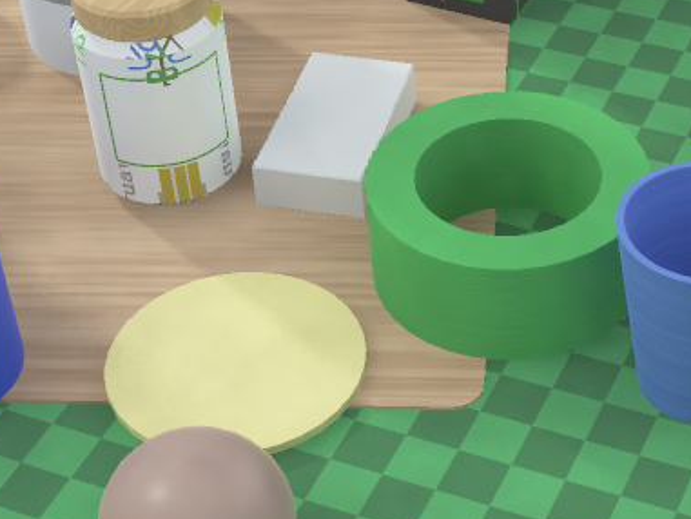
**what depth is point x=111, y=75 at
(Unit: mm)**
Its depth is about 760 millimeters.

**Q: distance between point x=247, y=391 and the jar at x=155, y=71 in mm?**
~140 millimeters

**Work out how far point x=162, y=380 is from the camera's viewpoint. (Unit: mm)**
It's about 720 millimeters away.

